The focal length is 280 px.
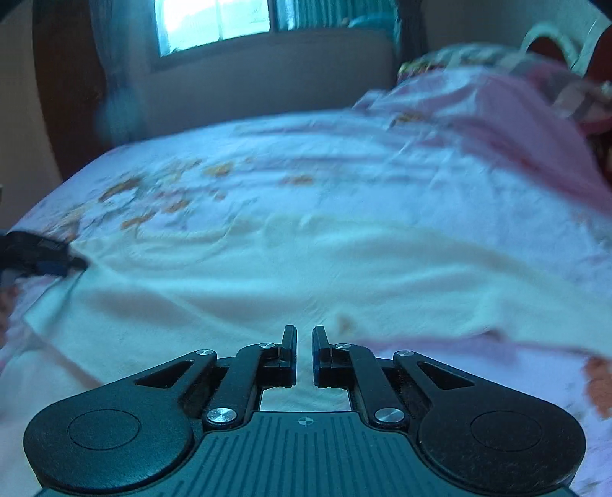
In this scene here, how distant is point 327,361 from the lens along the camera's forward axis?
93mm

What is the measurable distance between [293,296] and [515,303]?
0.203m

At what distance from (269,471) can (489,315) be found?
0.747 feet

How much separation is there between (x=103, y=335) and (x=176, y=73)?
75.33 inches

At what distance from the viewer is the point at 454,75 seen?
52.4cm

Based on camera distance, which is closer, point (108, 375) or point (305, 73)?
point (108, 375)

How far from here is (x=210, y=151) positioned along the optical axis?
0.674 meters

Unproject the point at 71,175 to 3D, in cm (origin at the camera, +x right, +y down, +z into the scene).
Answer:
(-210.0, -79.3, 181.8)

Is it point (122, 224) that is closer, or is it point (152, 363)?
point (152, 363)

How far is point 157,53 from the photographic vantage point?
4.363ft

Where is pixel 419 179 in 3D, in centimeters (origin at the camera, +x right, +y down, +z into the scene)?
(17.6, -13.0, 40.6)

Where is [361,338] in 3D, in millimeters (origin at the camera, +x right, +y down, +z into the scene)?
(40, 54, 200)

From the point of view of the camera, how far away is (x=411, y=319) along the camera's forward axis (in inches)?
8.26

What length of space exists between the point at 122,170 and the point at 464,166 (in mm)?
915

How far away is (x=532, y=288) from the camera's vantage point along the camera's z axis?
0.218m

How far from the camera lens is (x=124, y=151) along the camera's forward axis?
3.192ft

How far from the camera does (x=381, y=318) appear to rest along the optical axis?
21.3 cm

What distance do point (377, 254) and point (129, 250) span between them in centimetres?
29.9

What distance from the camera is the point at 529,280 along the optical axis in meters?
0.227

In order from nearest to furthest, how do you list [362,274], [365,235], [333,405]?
[333,405]
[362,274]
[365,235]

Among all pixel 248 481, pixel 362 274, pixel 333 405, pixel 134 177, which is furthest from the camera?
pixel 134 177

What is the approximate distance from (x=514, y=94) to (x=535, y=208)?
0.319 meters

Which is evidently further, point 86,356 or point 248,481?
point 86,356
